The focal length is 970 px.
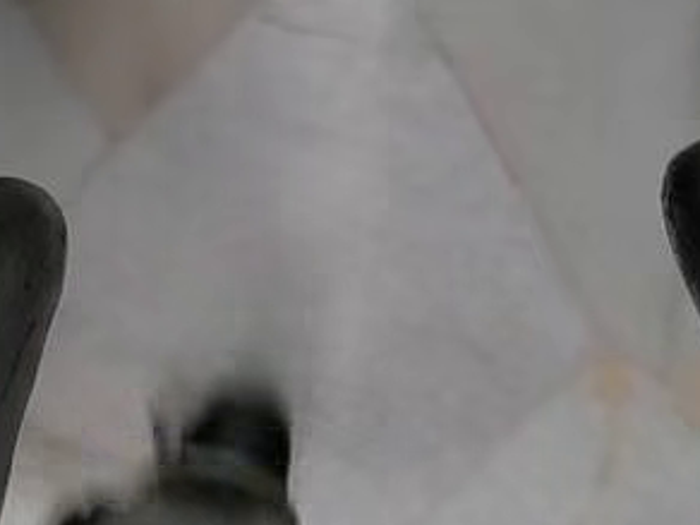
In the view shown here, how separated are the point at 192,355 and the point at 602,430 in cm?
27.2

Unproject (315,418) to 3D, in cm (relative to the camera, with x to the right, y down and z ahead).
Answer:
(-2.4, 10.2, 64.4)

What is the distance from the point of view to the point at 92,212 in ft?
2.057

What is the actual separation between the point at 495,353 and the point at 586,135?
0.154 metres

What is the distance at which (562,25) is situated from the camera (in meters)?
0.651

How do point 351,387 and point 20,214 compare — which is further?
point 351,387

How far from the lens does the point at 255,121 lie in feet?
2.081

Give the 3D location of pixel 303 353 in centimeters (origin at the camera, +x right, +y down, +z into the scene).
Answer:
(-3.1, 5.9, 64.1)

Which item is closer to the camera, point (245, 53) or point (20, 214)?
point (20, 214)

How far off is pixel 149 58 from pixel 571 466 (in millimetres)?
385

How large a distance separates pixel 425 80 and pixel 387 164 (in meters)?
0.061

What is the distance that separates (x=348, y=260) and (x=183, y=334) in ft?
0.391

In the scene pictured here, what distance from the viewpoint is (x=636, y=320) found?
659mm

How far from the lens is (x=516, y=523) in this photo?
0.659 metres

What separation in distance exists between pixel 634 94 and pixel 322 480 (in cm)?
32.5

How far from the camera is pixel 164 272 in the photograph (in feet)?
2.073

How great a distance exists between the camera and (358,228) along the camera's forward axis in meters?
0.642

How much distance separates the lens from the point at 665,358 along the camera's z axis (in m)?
0.662

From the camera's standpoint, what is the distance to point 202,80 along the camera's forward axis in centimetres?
63.1

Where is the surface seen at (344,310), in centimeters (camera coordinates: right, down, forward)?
(-0.5, 3.1, 64.3)
